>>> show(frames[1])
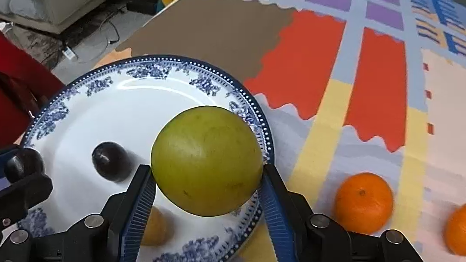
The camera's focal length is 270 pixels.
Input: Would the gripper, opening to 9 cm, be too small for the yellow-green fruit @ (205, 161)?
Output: No
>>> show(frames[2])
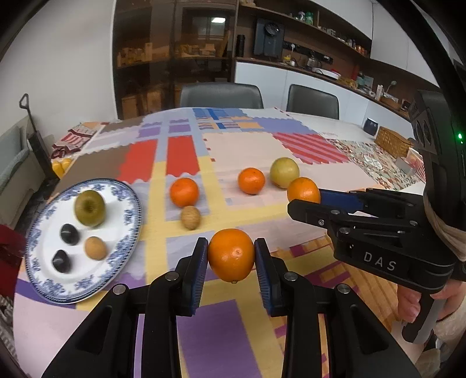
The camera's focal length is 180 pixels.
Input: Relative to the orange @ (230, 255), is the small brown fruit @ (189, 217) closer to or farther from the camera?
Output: farther
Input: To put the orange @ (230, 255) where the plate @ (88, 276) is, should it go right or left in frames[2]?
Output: left
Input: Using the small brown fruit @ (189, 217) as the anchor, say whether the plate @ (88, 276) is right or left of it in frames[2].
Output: left
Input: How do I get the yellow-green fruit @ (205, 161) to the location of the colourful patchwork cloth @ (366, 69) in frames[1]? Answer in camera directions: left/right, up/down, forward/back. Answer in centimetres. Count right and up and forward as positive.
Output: [16.7, 5.5, 14.0]
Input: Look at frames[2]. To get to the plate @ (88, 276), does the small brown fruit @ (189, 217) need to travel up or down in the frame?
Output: down
